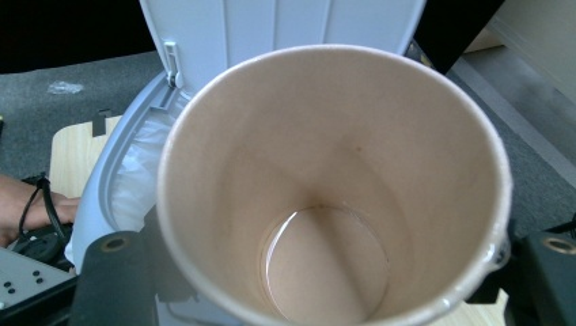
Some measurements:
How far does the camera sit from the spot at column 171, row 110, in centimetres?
22.8 centimetres
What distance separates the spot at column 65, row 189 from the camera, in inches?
17.2 inches
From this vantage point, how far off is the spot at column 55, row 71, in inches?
57.6 inches
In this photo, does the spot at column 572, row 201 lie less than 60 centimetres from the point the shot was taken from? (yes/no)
no
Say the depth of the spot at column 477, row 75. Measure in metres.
1.676 metres
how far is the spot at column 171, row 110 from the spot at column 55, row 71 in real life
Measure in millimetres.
1688 millimetres
